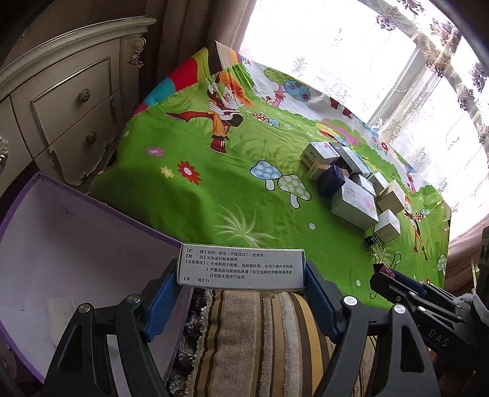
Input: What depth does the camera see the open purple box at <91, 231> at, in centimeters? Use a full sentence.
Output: The z-distance from the camera to the open purple box at <91, 231> is 24.1 centimeters.
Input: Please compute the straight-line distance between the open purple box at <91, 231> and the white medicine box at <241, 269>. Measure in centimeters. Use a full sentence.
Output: The real-world distance between the open purple box at <91, 231> and the white medicine box at <241, 269> is approximately 28.8 centimeters.
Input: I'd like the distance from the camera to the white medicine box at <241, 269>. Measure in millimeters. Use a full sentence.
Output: In camera coordinates, the white medicine box at <241, 269> has a depth of 99 millimeters.
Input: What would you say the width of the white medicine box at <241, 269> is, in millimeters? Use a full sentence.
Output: The width across the white medicine box at <241, 269> works out to 23 millimeters.
